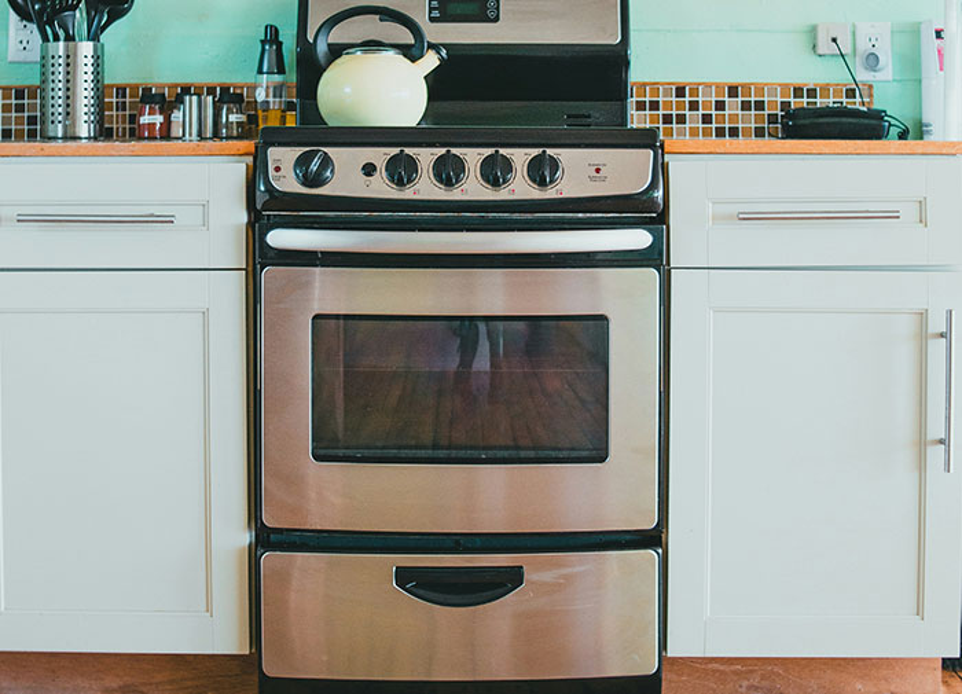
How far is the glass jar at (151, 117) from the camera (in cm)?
197.9
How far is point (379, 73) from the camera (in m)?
1.571
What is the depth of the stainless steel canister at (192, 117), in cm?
197.1
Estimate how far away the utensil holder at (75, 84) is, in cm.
185.4
